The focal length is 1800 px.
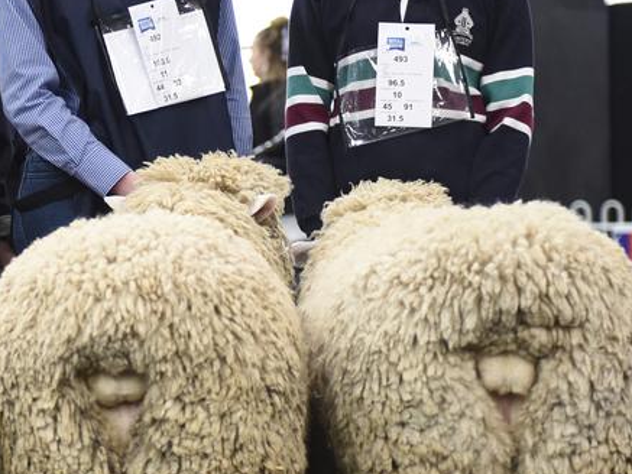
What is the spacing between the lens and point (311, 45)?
12.8 ft

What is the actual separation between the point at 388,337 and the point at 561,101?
11.4 m

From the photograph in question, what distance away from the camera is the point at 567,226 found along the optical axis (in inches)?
113

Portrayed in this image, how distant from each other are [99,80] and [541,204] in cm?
110

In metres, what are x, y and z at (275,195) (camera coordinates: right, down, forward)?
(-0.07, -0.08, 3.30)

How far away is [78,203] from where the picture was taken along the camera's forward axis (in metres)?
3.64

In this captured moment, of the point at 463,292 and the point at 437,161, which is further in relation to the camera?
the point at 437,161

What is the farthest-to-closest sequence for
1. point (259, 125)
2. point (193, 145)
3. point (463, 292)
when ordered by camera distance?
point (259, 125) > point (193, 145) > point (463, 292)

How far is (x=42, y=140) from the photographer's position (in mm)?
3537

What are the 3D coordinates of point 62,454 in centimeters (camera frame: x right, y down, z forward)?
(-38, 33, 270)

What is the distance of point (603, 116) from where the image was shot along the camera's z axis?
1404 centimetres

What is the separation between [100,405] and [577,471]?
2.37 ft

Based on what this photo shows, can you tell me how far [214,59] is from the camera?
3726 millimetres

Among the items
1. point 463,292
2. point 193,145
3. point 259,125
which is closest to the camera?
point 463,292

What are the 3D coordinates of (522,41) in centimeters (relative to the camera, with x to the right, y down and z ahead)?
(43, -41, 385)

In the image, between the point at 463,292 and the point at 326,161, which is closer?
the point at 463,292

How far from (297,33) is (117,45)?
0.45 m

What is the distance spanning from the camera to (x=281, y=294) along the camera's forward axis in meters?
2.92

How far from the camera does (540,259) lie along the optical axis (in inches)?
110

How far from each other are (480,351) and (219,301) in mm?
411

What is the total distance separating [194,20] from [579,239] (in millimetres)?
1156

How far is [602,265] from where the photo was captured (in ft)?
9.34

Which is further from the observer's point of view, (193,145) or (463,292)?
(193,145)
